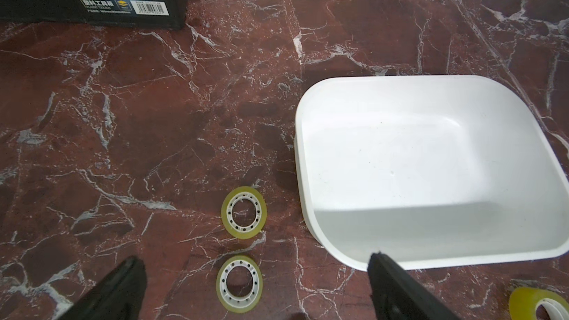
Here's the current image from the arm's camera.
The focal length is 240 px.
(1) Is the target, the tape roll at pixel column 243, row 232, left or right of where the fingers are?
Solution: Left
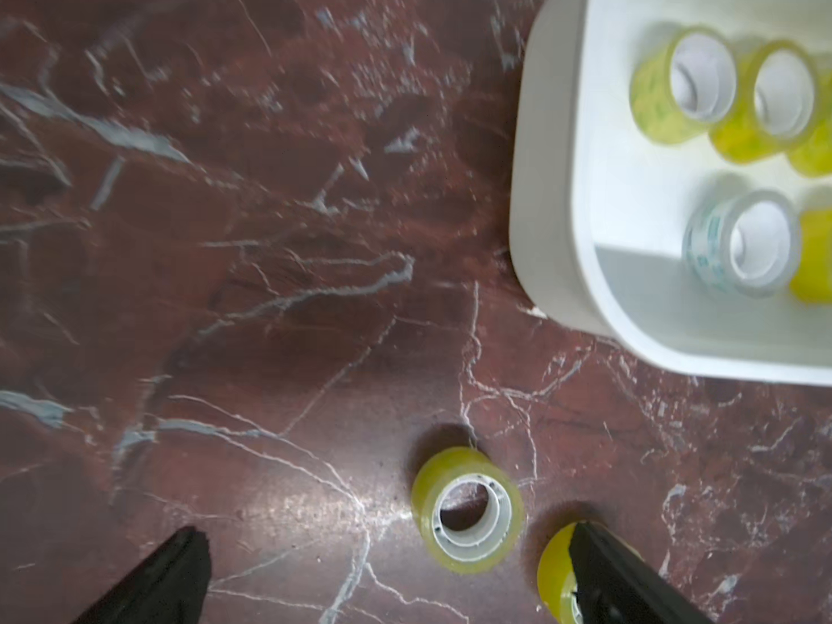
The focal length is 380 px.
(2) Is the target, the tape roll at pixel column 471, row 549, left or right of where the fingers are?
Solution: Right
